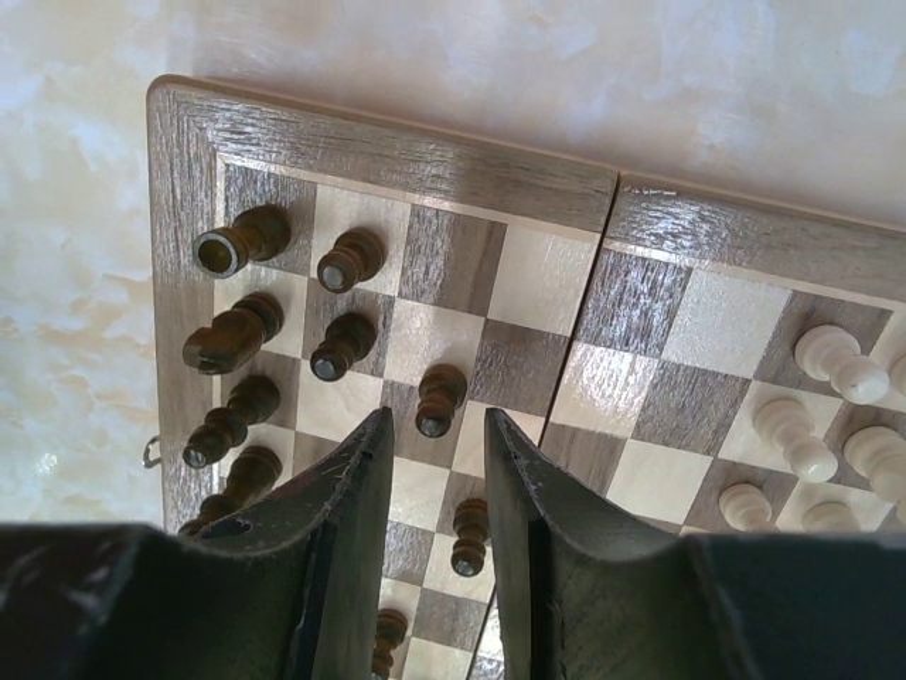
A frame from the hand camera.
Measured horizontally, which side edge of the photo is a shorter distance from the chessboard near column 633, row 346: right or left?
Right.
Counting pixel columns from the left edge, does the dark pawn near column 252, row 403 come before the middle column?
Yes.
